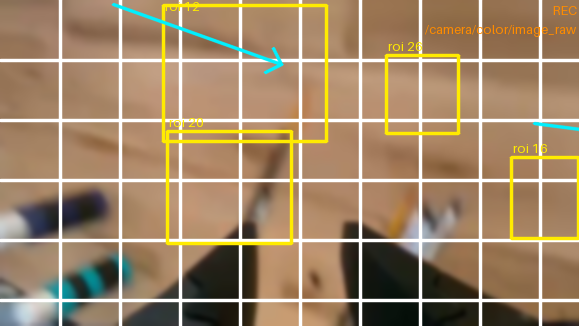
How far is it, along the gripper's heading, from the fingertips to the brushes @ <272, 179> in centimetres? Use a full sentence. Moving straight along its axis, the tool tip reaches the level of the brushes @ <272, 179> after 17.8 cm.
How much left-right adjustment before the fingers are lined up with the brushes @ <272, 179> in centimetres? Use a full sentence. Laterally, the brushes @ <272, 179> lies away from the gripper tips by 0.7 cm to the left.
